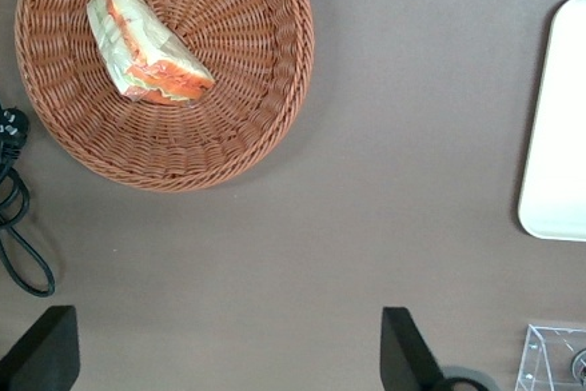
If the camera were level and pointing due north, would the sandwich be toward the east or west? West.
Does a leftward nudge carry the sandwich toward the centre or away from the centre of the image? Away from the centre.
